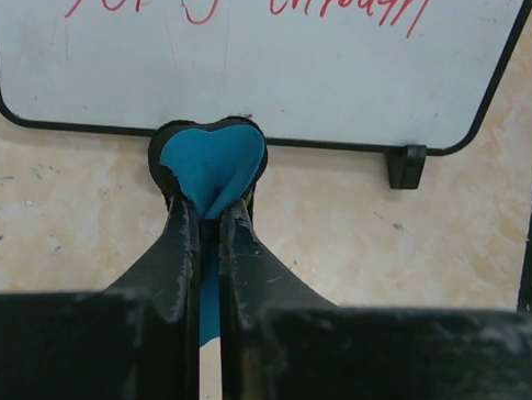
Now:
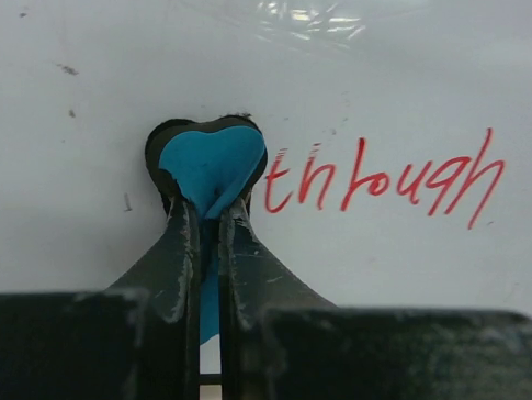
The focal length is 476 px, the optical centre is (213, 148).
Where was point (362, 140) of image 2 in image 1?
out of view
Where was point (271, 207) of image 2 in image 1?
[273, 10]
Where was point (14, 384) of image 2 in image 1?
on the gripper
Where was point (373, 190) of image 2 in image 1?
[342, 3]
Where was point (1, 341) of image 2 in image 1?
on the gripper
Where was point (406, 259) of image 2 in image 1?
[363, 58]
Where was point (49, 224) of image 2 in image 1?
[132, 13]
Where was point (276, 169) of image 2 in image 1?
out of view
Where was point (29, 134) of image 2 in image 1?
out of view
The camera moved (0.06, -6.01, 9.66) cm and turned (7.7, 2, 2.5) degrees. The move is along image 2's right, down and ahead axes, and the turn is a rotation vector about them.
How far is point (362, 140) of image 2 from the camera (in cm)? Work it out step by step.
Same point in image 1: out of view, so can't triangulate
Depth ≈ 15.8 cm
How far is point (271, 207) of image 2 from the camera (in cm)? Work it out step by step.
Same point in image 1: (273, 10)
Lens distortion: small
Corrected for the turn = (273, 10) rotated by (-7.7, -2, -2.5) degrees = (250, 75)
Disparity in y = 75 - 207 = -132 px
Pixels from centre = 75 - 148 = -73 px
Depth = (focal length × move down - pixels from centre × move ahead) / disparity = (476 × (-6.01) - (-73) × 9.66) / (-132) = (-2860.76 - (-705.18)) / (-132) = -2155.58 / (-132) = 16.3 cm
